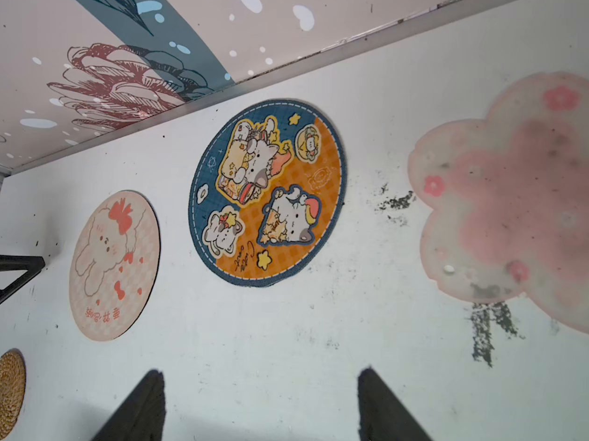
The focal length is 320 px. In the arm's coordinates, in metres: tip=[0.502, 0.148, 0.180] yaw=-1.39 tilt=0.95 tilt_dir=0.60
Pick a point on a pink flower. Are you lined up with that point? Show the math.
Pink flower: at (566, 202)
Where the gripper would land if lowered straight down: (373, 359)
Gap right in the image: about 0.127 m
Gap up in the image: about 0.088 m
Image right, in the arm's axes = (cos(yaw), sin(yaw)) = (cos(-1.39), sin(-1.39)) = (0.180, -0.984)
Image up, in the arm's axes = (-sin(yaw), cos(yaw)) = (0.984, 0.180)
Move = gap right * image right + gap up * image up = 0.127 * (0.180, -0.984) + 0.088 * (0.984, 0.180) = (0.109, -0.109) m
Goal = tip + move = (0.502, 0.148) + (0.109, -0.109) = (0.611, 0.039) m
Length of the move = sqrt(0.109^2 + (-0.109)^2) = 0.154 m
Lined up (within 0.02 m)? 0.154 >= 0.02, so no
